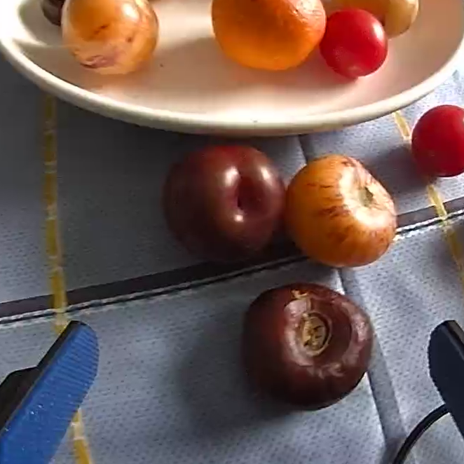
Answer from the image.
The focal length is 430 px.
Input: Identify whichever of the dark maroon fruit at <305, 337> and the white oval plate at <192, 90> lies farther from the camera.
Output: white oval plate
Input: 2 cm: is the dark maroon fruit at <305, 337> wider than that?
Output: Yes
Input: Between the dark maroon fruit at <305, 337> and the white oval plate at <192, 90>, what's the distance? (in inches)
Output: 4.3
